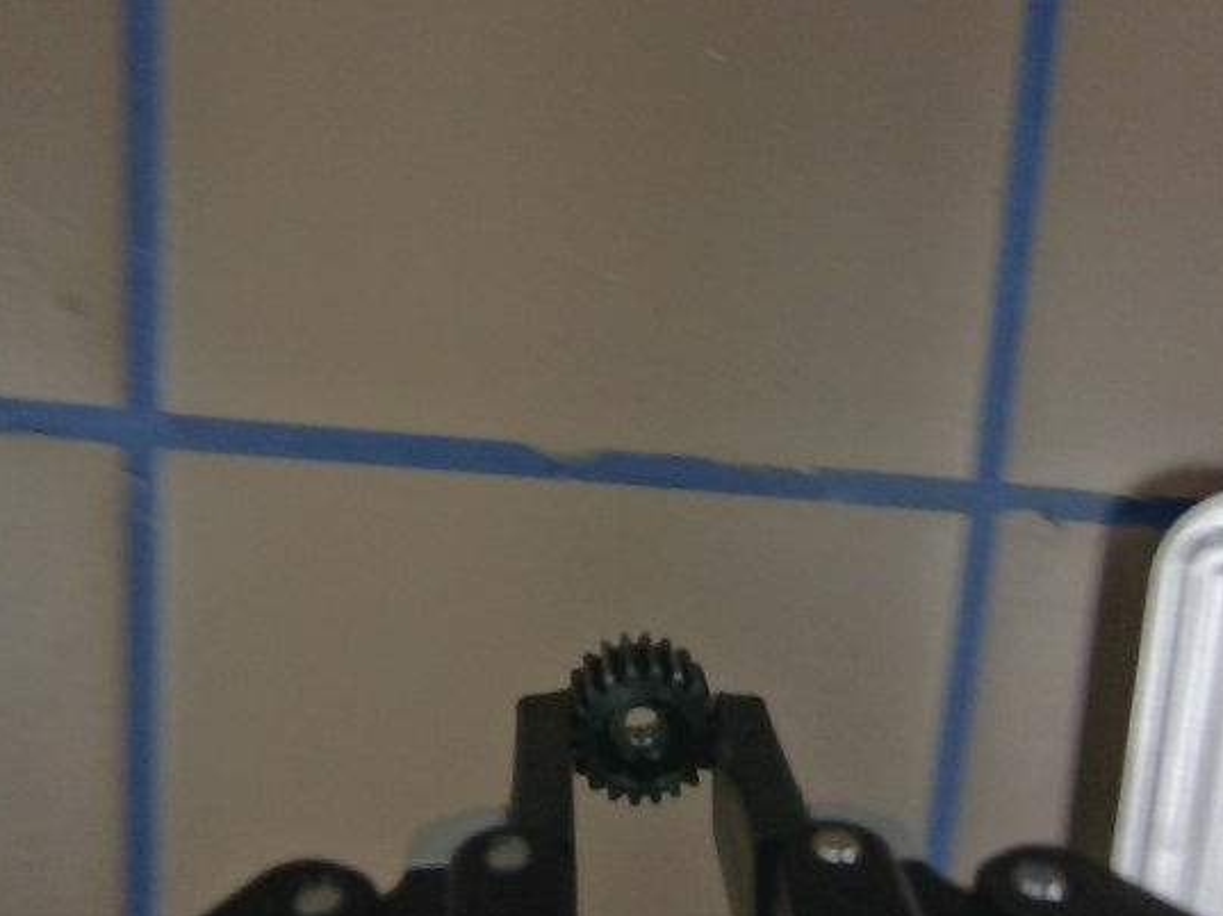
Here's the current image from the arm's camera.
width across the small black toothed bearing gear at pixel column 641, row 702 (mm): 21
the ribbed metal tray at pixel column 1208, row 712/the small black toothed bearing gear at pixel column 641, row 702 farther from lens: ribbed metal tray
